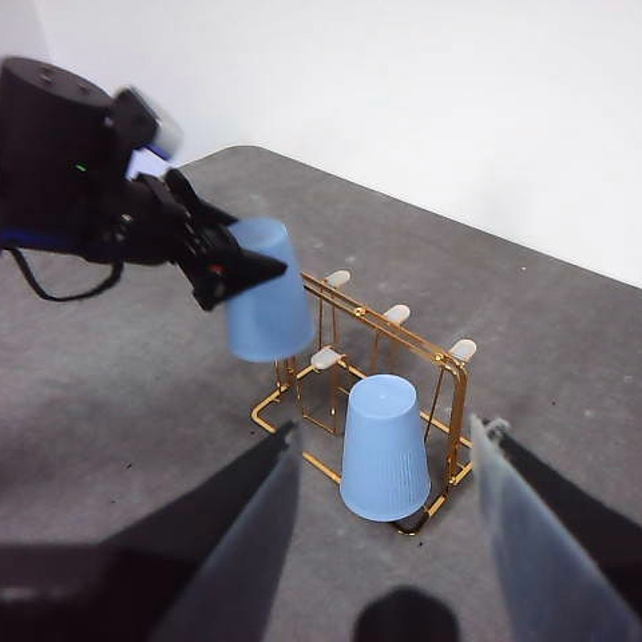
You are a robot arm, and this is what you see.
How far should the end effector advance along its axis to be level with the ribbed blue cup near (385,478) in centimetres? Tell me briefly.
29.7 centimetres more.
how far is the gold cup rack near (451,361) in front of gripper along the direction its pointing
In centimetres, please. Tell me briefly.
Still 33.5 centimetres.
in my own camera frame should I move up or down so I'm pointing straight at the ribbed blue cup near (385,478)
Answer in a sentence.
Camera frame says down.
How much left-right adjustment before the fingers are lined up with the gold cup rack in centimetres? Tell me briefly.
Should be 4.5 centimetres right.
